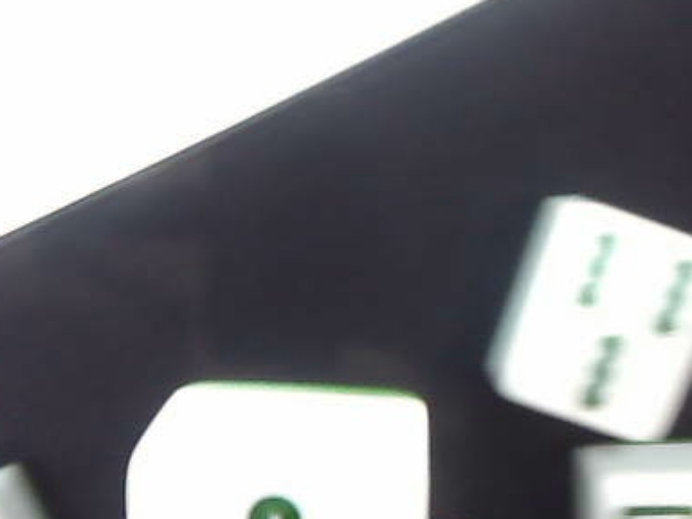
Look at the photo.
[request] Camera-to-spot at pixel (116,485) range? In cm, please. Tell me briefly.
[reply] It's 19.9 cm away.
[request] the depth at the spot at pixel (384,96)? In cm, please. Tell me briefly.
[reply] 18.2 cm, roughly.
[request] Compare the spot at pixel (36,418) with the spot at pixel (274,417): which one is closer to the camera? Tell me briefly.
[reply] Closer: the spot at pixel (274,417)
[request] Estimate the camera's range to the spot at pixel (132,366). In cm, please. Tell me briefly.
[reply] Depth: 19.4 cm.
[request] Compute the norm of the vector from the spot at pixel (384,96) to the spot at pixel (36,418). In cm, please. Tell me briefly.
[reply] My estimate is 11.1 cm.
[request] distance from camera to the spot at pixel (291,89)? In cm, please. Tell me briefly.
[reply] Depth: 18.4 cm.
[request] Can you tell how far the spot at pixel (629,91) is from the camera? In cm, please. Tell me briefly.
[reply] The spot at pixel (629,91) sits about 18.0 cm away.
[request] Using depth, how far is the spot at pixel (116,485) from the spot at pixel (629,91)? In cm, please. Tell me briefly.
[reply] Roughly 15.1 cm in a straight line.
